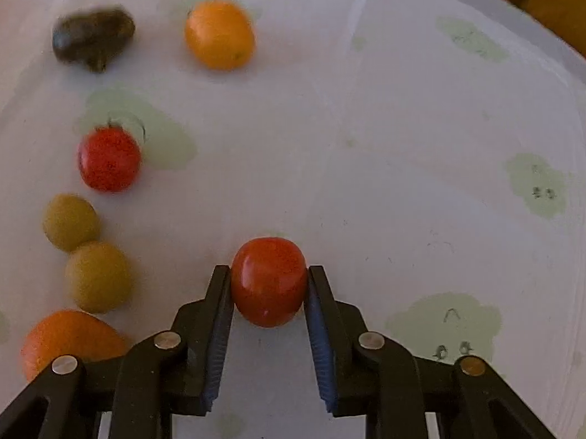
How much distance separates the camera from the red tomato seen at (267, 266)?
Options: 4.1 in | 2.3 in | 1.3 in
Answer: 4.1 in
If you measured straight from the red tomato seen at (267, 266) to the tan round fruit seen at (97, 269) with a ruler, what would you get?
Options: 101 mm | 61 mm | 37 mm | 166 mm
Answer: 61 mm
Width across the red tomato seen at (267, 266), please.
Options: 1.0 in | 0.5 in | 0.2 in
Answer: 1.0 in
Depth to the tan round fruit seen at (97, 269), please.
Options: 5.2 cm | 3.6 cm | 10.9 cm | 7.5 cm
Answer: 10.9 cm
